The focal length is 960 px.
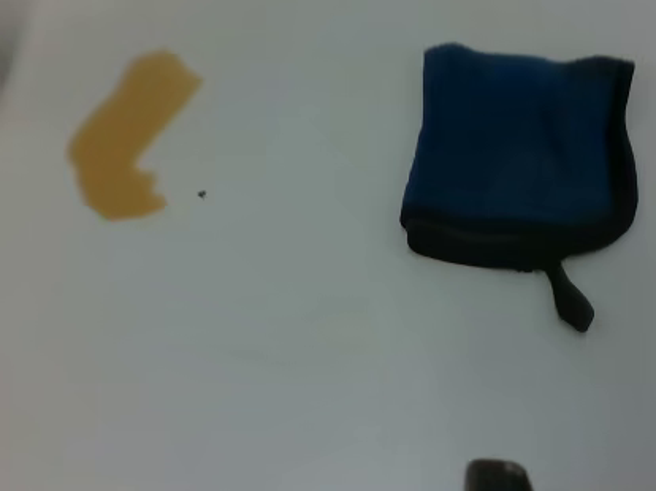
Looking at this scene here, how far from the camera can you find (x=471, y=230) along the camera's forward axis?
475 millimetres

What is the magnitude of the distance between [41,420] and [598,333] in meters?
0.268

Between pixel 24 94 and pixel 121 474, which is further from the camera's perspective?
pixel 24 94

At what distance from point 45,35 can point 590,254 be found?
0.335 meters

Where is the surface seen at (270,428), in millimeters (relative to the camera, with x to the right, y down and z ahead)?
(-27, 86, 452)

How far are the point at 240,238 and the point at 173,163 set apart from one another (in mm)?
61

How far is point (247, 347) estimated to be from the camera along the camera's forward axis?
47.1cm

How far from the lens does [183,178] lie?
51.9cm

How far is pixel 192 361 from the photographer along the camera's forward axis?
1.545 ft

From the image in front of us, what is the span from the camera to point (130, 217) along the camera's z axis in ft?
1.677

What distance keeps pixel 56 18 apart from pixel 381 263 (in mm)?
252

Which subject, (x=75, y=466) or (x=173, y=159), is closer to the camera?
(x=75, y=466)

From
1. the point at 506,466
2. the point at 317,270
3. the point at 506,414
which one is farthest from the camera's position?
the point at 317,270

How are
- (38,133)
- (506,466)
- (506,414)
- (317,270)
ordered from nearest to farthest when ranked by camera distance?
1. (506,466)
2. (506,414)
3. (317,270)
4. (38,133)

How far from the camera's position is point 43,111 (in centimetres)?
54.8

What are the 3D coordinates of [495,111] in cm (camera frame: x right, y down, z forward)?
(8.8, -7.1, 50.7)

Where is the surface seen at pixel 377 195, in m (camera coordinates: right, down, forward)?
(0.026, -0.026, 0.502)

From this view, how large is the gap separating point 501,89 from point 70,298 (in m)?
0.249

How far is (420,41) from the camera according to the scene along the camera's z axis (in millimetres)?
544

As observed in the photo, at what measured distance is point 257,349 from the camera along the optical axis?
1.543 ft

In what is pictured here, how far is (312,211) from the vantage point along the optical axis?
0.502 m

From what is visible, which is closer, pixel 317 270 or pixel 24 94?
pixel 317 270

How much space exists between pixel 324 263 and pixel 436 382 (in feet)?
0.277
